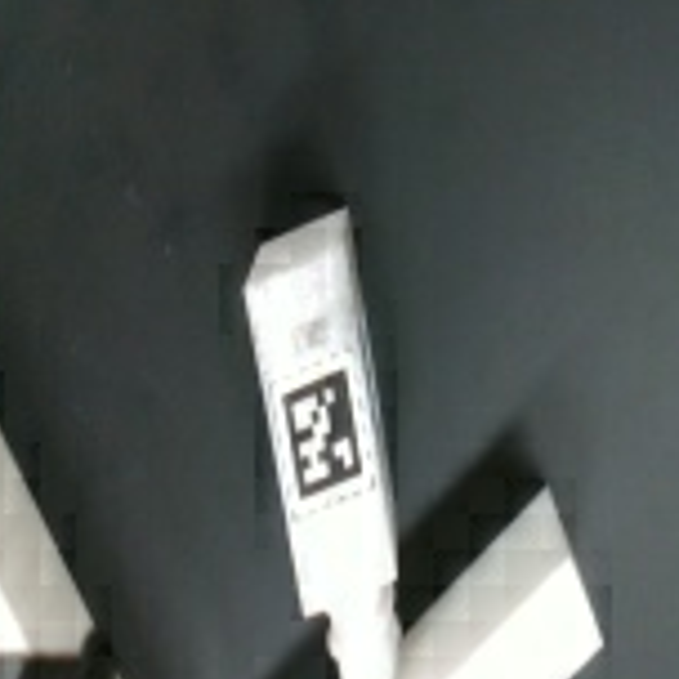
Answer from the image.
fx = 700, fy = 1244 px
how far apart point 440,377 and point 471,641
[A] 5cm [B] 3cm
A
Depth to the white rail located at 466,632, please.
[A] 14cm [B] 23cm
B
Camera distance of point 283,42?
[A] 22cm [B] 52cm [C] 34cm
A
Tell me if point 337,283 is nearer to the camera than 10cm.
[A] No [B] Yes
A
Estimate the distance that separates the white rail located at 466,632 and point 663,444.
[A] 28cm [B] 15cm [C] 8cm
C
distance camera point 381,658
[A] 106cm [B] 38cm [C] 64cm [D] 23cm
D
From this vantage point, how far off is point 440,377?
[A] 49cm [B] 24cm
B
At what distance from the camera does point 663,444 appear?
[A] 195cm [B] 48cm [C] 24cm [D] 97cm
C
